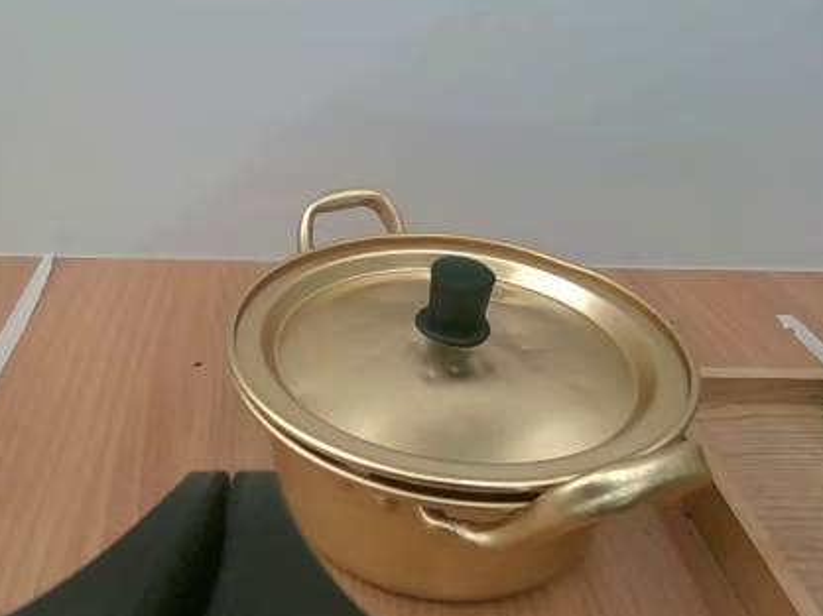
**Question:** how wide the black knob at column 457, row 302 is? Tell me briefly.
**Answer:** Around 2.1 centimetres, I'd say.

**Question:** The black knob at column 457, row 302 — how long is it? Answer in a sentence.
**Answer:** My estimate is 3.1 centimetres.

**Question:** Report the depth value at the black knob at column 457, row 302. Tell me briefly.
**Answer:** Somewhere near 26.9 centimetres.

